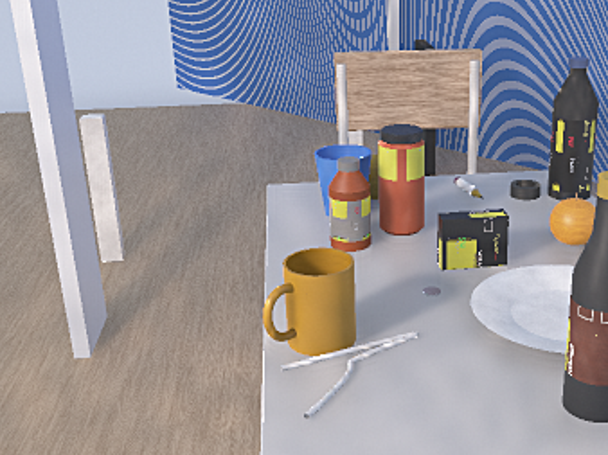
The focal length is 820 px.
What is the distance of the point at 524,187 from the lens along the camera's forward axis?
1292 millimetres

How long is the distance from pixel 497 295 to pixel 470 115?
1.461 m

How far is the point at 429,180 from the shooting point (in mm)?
1406

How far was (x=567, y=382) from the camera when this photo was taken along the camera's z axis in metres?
0.751

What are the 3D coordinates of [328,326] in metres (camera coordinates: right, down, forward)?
(0.026, 0.105, 0.868)

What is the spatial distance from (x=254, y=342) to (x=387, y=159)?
1.478 m

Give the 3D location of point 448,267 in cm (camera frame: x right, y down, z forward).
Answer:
(19.0, 5.2, 106.3)

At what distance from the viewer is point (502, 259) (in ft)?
3.491

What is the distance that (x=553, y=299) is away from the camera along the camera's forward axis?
96.2cm

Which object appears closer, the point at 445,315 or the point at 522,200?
the point at 445,315

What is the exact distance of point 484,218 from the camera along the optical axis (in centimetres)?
104.1

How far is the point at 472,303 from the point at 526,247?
22.2 centimetres

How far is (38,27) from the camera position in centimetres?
217.8

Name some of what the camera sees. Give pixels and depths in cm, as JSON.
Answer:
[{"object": "mug", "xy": [315, 303], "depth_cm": 85.7}, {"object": "jar", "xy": [402, 178], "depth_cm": 114.2}, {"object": "box", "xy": [472, 240], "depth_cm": 105.1}]

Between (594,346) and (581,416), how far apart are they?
7.7 cm

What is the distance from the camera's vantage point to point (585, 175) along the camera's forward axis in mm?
1264
